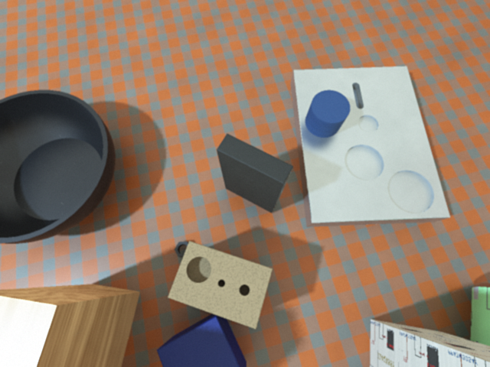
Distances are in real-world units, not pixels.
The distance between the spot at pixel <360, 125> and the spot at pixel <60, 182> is 14.6 in.
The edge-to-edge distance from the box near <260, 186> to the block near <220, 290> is 2.5 in.
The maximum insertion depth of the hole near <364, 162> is 0.2 in.
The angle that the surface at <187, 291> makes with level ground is 0°.
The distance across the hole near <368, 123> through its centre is 1.0 in.
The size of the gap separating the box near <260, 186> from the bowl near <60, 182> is 4.6 in.
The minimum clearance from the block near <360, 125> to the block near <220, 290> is 2.7 in.
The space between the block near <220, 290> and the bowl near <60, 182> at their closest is 4.5 in.
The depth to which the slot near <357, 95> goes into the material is 0.5 in.
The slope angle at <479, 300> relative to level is 86°.
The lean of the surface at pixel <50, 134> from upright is 50°.
